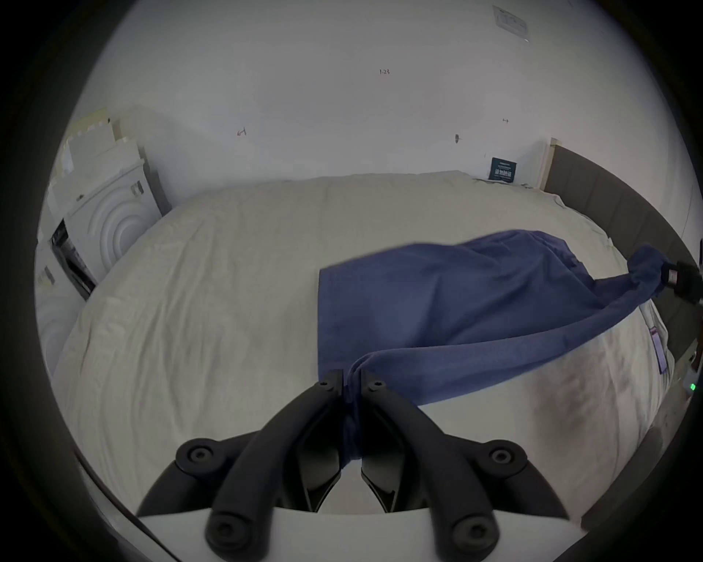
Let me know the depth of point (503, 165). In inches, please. approx. 30.9 inches
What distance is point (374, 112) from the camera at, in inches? approx. 26.5 inches
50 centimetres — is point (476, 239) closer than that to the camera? yes
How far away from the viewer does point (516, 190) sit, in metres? approx. 0.703 metres
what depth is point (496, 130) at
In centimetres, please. approx. 66.5 centimetres
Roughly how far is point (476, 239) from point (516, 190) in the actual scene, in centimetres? approx. 66.7 centimetres
